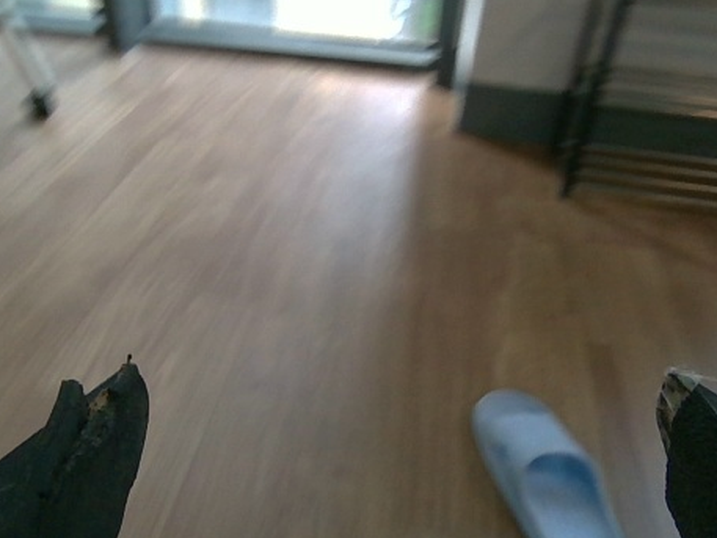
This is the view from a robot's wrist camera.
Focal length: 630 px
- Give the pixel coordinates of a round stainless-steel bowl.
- I don't see the round stainless-steel bowl anywhere in the frame.
